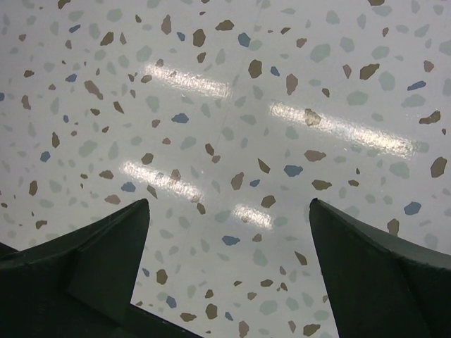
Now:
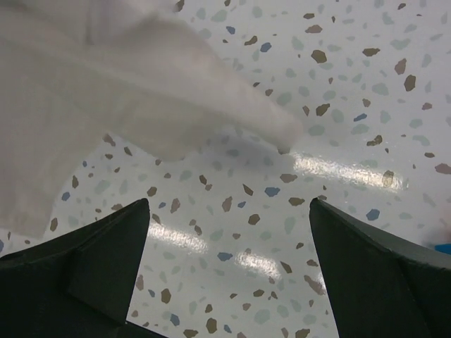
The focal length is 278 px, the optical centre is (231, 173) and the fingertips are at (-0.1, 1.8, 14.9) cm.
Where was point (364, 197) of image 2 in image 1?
[405, 187]
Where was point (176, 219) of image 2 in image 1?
[175, 193]
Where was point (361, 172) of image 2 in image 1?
[405, 157]
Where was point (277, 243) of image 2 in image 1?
[293, 231]
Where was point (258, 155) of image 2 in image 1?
[280, 125]
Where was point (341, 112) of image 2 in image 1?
[392, 76]
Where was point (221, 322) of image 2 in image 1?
[222, 308]
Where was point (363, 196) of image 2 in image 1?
[403, 186]
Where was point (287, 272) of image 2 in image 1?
[301, 264]
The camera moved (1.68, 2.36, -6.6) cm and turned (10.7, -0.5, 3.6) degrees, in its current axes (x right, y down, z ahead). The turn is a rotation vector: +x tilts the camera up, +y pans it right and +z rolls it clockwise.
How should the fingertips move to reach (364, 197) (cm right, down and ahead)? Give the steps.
Same point in image 1: (405, 187)
Lens distortion: small
With the camera's turn undone = (405, 187) rotated by (-10.7, 0.5, -3.6) degrees = (415, 229)
Disparity in x = 415 - 364 = 51 px
Pixels from centre = 415 - 231 = 184 px
Depth = (focal length · move right - pixels from centre · move ahead) / disparity = (278 · 1.68 - 184 · (-6.6)) / 51 = (467.04 - (-1214.4)) / 51 = 1681.44 / 51 = 33.0 cm
Right of the camera ≈ 15.9 cm
Down from the camera ≈ 2.9 cm
Offset = (right, down, depth) - fingertips = (15.9, 2.9, 33.0) - (-0.1, 1.8, 14.9) = (16.0, 1.1, 18.1) cm
Would closing now pinch that exact spot? no
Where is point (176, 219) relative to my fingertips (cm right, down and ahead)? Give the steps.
Same point in image 1: (175, 193)
Lens distortion: small
With the camera's turn undone = (175, 193) rotated by (-10.7, 0.5, -3.6) degrees = (179, 250)
Disparity in y = 250 - 219 = 31 px
Pixels from centre = 250 - 173 = 77 px
Depth = (focal length · move down - pixels from centre · move ahead) / disparity = (278 · 2.36 - 77 · (-6.6)) / 31 = (656.08 - (-508.2)) / 31 = 1164.28 / 31 = 37.6 cm
Right of the camera = (x - centre x) · depth / focal length = (176 - 231) · 37.6 / 278 = -7.4 cm
Down from the camera = (y - centre y) · depth / focal length = (219 - 173) · 37.6 / 278 = 6.2 cm
Offset = (right, down, depth) - fingertips = (-7.4, 6.2, 37.6) - (-0.1, 1.8, 14.9) = (-7.3, 4.4, 22.7) cm
Would closing now pinch that exact spot? no
